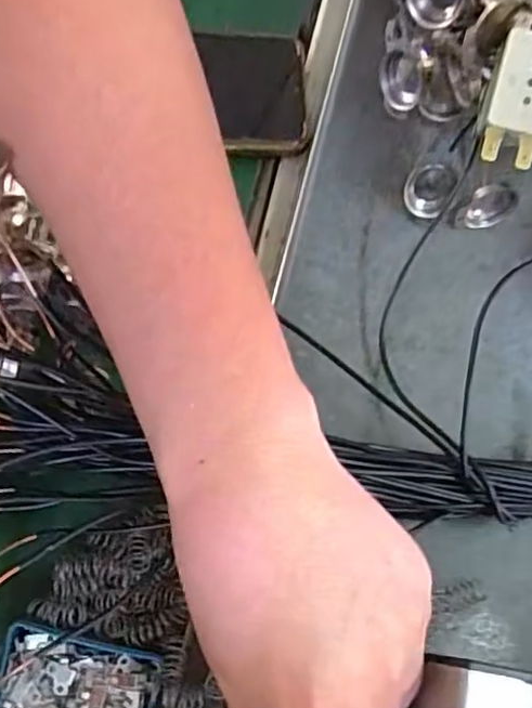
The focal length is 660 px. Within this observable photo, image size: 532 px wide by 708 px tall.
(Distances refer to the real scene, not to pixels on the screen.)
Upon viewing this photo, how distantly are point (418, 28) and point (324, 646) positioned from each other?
0.291 metres

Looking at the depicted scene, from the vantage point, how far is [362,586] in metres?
0.197

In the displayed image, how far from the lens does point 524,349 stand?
0.344 m

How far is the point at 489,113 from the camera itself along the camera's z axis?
29.5 centimetres

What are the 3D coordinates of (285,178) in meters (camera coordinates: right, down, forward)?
(0.011, -0.096, 0.395)

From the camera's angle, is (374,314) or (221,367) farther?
(374,314)

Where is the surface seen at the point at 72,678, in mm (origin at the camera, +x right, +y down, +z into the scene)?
(-84, 141, 267)

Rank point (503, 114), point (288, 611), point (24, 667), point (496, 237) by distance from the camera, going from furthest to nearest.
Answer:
point (496, 237) > point (503, 114) > point (24, 667) > point (288, 611)

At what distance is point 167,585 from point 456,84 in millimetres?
278

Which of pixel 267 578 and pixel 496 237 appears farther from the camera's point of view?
pixel 496 237

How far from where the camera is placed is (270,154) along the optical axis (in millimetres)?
395

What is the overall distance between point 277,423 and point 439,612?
0.472 feet

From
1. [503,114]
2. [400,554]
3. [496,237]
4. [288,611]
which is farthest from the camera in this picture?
[496,237]

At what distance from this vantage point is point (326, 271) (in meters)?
0.344

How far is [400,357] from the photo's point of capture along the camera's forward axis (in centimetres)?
33.1

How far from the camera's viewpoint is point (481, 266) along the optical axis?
1.172ft

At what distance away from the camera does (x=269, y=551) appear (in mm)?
191

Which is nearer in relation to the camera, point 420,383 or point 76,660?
point 76,660

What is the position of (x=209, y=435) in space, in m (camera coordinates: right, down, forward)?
(-0.017, 0.025, 0.196)

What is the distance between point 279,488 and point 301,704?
65 mm

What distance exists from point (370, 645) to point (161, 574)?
0.120m

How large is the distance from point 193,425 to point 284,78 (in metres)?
0.274

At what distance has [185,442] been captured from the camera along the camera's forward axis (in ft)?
0.647
